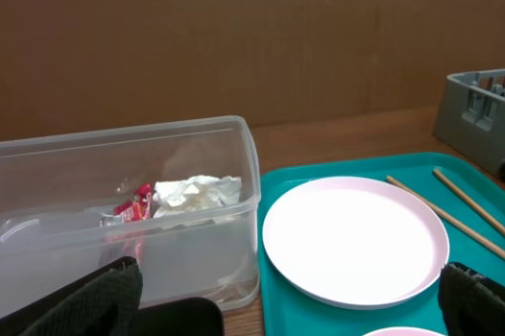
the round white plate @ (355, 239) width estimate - 18cm
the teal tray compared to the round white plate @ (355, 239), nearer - the teal tray
